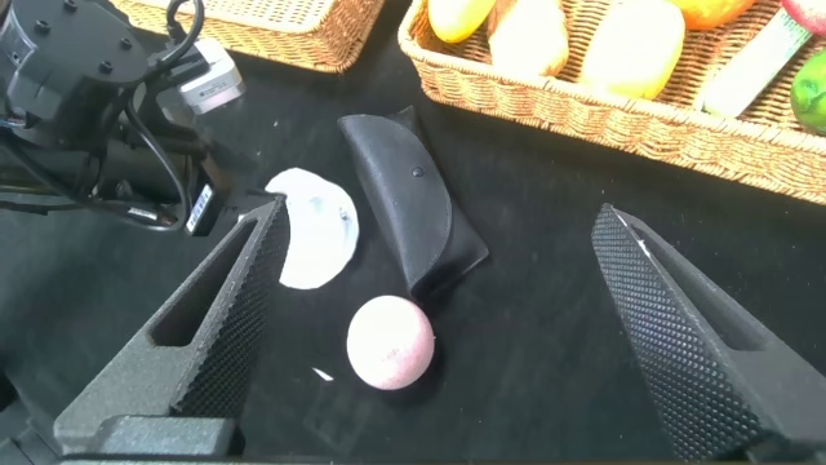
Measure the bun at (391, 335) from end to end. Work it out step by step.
Real size ≈ 6.7 cm
Edge pixels: (391, 296), (391, 389)
Size in pixels = 389 - 296 = 93 px
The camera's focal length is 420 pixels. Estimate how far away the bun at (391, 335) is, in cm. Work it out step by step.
Depth = focal length · real size / size in pixels = 420 · 6.7 / 93 = 30.3 cm
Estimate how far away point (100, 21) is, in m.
0.226
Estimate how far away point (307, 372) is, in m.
0.363
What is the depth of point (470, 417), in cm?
31.1
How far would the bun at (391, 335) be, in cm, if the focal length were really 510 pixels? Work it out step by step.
Depth = focal length · real size / size in pixels = 510 · 6.7 / 93 = 36.7 cm
